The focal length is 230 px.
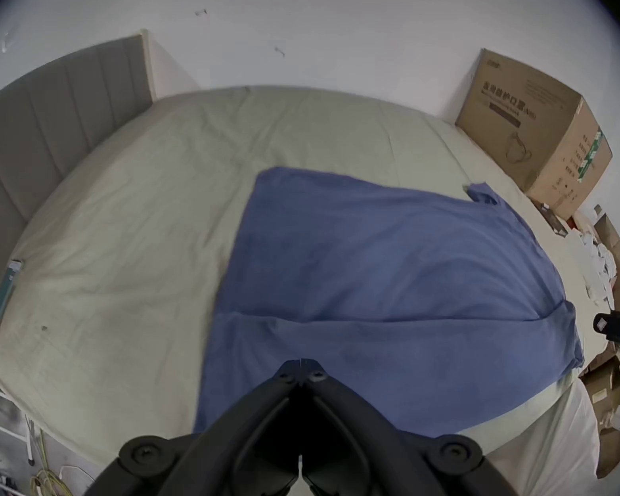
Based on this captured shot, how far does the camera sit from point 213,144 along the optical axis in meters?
0.407

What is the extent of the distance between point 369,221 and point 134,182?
0.402 metres

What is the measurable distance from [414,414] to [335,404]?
0.160m

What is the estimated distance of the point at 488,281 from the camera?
27.2 centimetres

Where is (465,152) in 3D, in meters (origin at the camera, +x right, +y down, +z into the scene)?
(0.543, -0.345, 0.630)

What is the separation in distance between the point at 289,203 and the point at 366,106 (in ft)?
2.218

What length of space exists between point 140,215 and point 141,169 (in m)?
0.152

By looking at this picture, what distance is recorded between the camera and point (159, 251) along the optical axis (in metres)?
0.232

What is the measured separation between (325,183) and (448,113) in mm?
1099

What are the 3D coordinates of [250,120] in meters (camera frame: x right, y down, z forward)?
(-0.145, -0.326, 0.503)

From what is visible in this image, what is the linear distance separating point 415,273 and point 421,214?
12.5cm

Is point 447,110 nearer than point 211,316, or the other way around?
point 211,316

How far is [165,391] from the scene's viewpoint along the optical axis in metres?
0.140

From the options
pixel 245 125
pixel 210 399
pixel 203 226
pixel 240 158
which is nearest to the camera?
pixel 210 399

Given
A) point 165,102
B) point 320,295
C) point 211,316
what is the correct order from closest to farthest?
point 211,316
point 320,295
point 165,102

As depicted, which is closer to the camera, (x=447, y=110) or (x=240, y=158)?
(x=240, y=158)

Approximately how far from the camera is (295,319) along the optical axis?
0.201 m

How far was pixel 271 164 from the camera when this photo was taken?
368 millimetres

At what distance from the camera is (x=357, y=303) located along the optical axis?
0.223 metres

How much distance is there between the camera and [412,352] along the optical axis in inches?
7.71

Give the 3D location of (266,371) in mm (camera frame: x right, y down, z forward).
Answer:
(-36, 104, 169)

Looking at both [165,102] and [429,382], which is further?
[165,102]

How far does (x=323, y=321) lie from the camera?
20.4 cm
